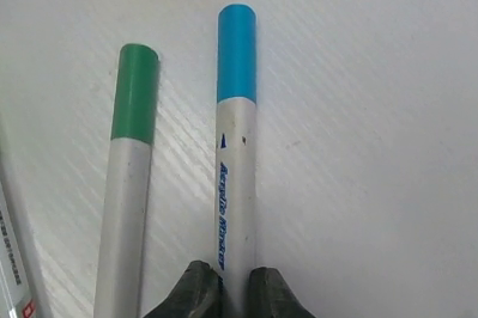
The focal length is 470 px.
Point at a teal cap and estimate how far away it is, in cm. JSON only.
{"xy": [133, 103], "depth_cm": 14.5}
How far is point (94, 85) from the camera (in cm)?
15.4
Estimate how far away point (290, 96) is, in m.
0.156
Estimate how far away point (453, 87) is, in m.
0.158
